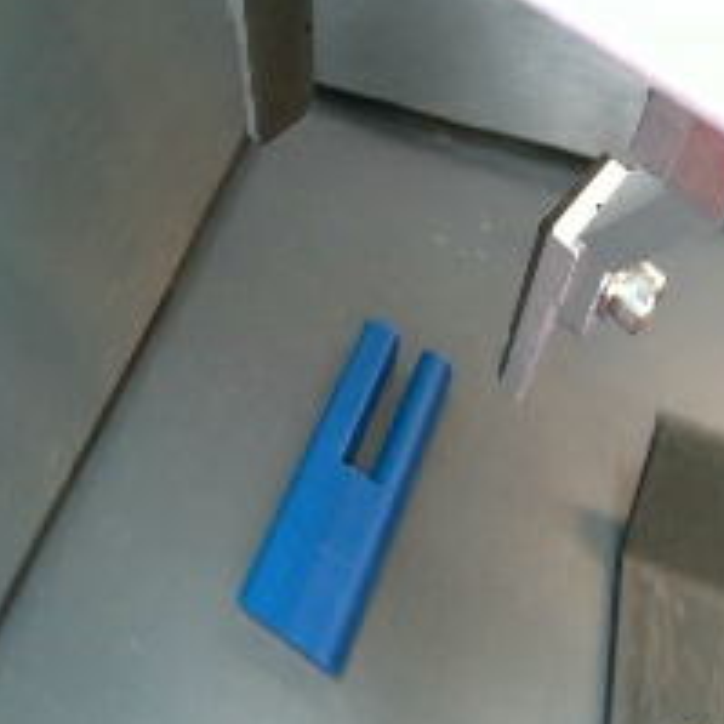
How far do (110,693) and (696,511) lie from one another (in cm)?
20.8

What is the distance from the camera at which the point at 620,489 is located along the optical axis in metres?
0.225

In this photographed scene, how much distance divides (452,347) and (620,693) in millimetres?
116

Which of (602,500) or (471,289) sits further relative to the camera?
(471,289)

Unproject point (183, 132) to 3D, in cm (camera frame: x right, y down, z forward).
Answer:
(-8.6, -8.3, 27.0)

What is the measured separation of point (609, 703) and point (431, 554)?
0.068 m

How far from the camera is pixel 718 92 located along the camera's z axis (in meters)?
0.064

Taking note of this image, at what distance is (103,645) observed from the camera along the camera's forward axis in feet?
0.667

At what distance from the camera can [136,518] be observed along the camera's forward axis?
222 mm

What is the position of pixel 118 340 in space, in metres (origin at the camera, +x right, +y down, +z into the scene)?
(-0.103, -0.007, 0.239)

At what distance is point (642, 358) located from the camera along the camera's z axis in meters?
0.249

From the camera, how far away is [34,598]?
210 mm

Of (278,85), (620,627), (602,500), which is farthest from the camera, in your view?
(602,500)

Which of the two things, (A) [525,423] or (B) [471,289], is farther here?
(B) [471,289]

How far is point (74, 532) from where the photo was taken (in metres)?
0.220

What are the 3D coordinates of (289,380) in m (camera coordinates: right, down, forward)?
(-0.031, 0.006, 0.246)

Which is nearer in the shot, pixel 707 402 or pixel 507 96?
pixel 707 402

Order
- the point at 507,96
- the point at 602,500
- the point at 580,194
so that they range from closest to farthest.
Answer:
the point at 580,194 → the point at 602,500 → the point at 507,96

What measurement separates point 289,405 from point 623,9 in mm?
190

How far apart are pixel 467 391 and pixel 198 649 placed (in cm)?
12.9

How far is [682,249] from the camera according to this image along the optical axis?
273 mm

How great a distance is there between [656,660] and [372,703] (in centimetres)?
9.6

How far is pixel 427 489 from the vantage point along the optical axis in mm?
226
